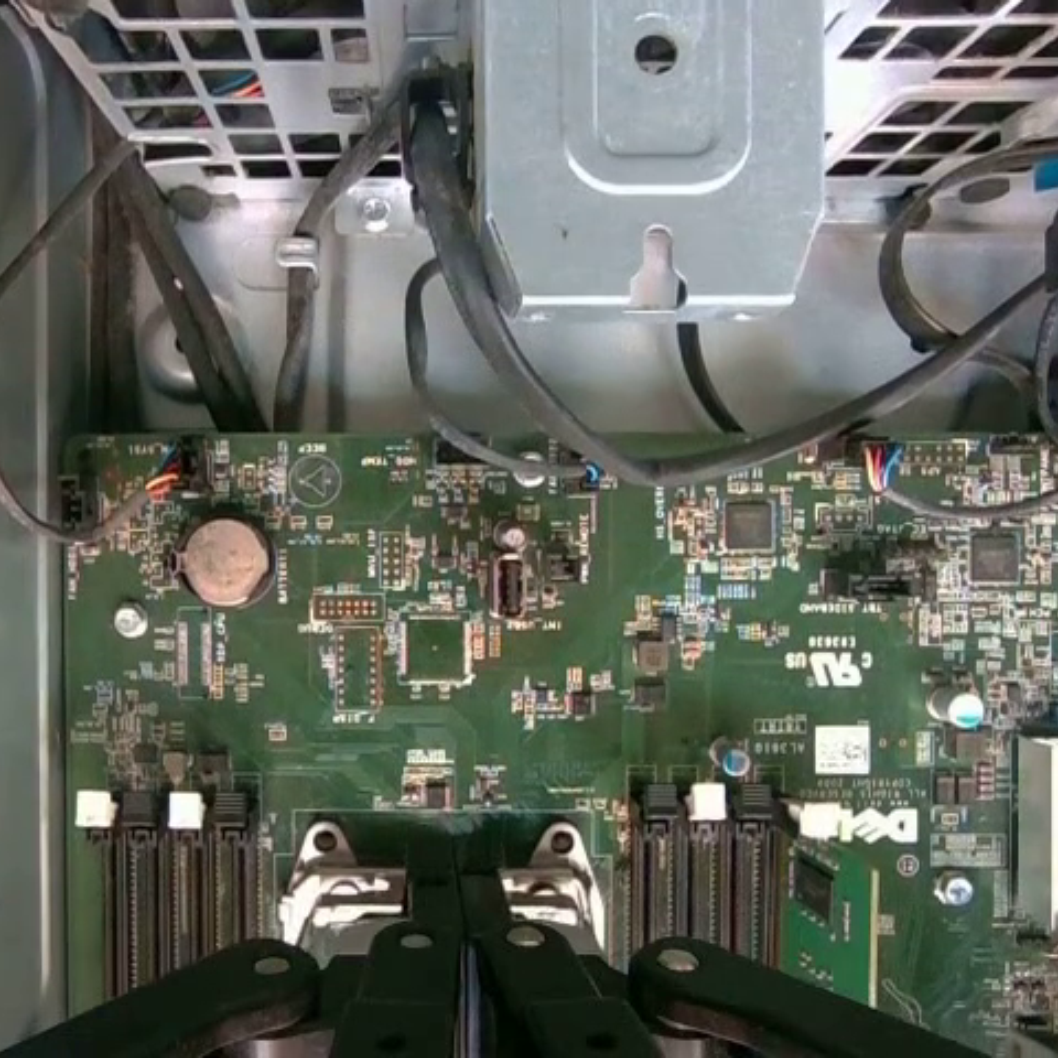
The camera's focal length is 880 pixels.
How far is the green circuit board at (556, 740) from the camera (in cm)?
21.0
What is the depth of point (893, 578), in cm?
19.6
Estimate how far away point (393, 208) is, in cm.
21.7
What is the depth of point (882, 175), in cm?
20.8
